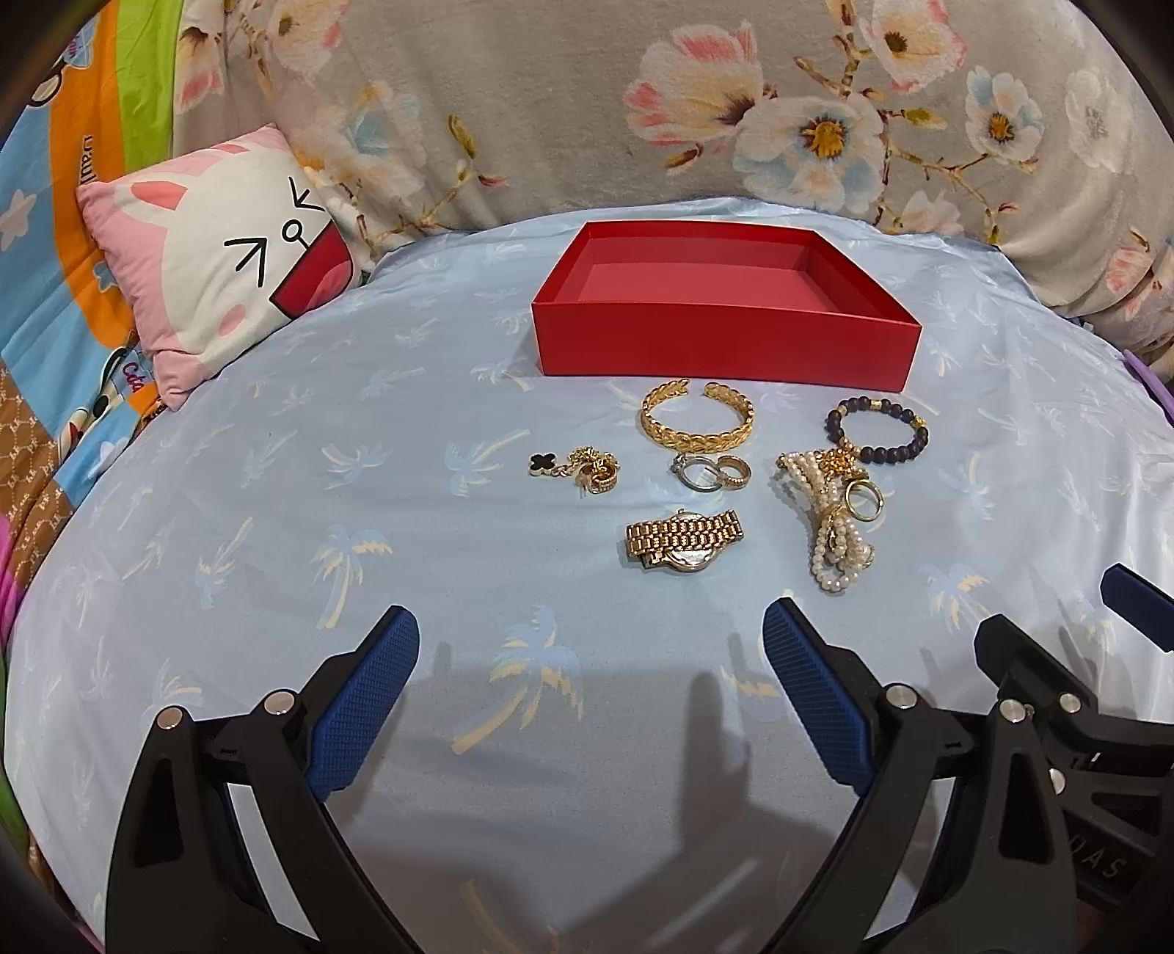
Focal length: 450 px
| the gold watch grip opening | 2.3 centimetres |
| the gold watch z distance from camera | 16.3 centimetres |
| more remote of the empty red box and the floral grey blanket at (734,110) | the floral grey blanket |
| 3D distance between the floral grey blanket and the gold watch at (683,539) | 55.9 centimetres |
